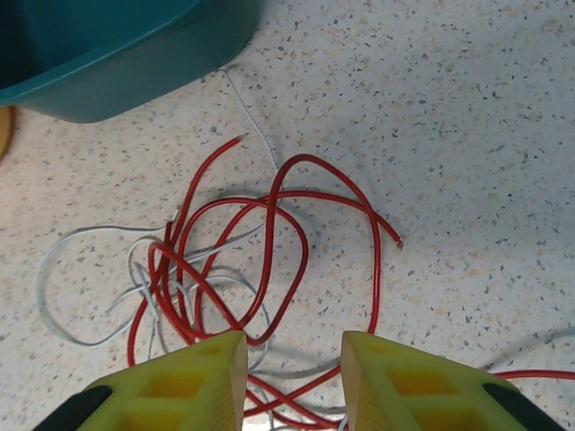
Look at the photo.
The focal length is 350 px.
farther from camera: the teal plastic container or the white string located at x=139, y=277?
the white string
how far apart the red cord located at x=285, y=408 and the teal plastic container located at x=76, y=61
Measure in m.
0.186 meters
